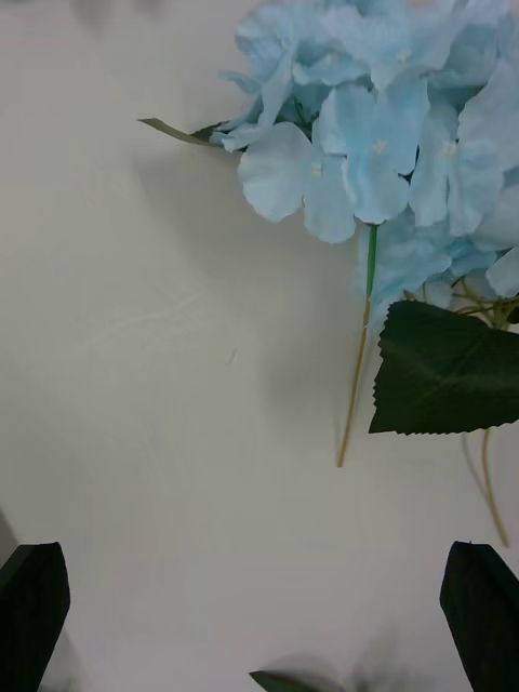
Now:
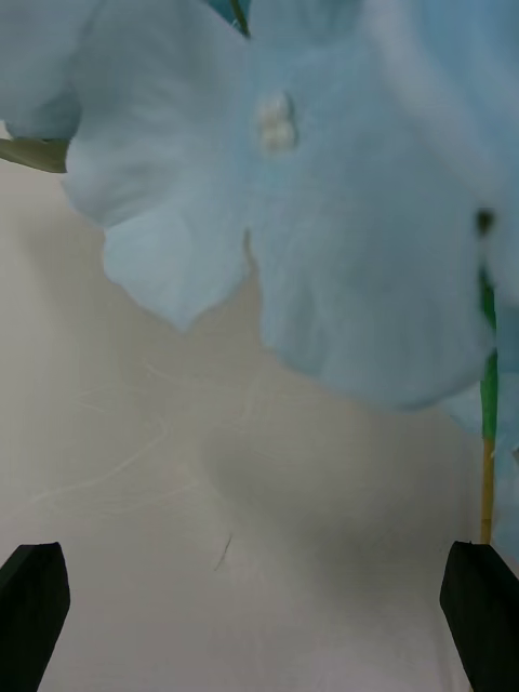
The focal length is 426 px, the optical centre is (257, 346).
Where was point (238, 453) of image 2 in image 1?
[245, 303]
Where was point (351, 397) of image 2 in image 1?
[308, 277]
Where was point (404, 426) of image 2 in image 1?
[332, 295]
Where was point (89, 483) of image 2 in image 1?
[156, 316]
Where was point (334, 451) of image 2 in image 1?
[296, 305]
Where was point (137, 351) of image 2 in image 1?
[196, 242]
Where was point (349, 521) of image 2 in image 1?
[299, 343]
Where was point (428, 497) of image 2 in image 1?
[339, 332]
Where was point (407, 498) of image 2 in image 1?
[329, 332]
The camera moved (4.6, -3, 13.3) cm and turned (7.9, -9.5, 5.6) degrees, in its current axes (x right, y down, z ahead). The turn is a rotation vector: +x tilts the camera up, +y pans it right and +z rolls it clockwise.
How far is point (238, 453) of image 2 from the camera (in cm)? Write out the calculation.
In image 1: (245, 303)
Lens distortion: small
Corrected for the turn = (245, 303) rotated by (-7.9, 9.5, -5.6) degrees = (315, 360)
Disparity in y = 360 − 453 = -93 px
Pixels from centre = 360 − 346 = 14 px
Depth = (focal length × move down − pixels from centre × move ahead) ÷ disparity = (426 × (-3) − 14 × 13.3) ÷ (-93) = (-1278 − 186.2) ÷ (-93) = -1464.2 ÷ (-93) = 15.7 cm
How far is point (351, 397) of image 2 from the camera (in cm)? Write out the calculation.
In image 1: (308, 277)
Lens distortion: small
Corrected for the turn = (308, 277) rotated by (-7.9, 9.5, -5.6) degrees = (376, 327)
Disparity in y = 327 − 397 = -70 px
Pixels from centre = 327 − 346 = -19 px
Depth = (focal length × move down − pixels from centre × move ahead) ÷ disparity = (426 × (-3) − (-19) × 13.3) ÷ (-70) = (-1278 − (-252.7)) ÷ (-70) = -1025.3 ÷ (-70) = 14.6 cm
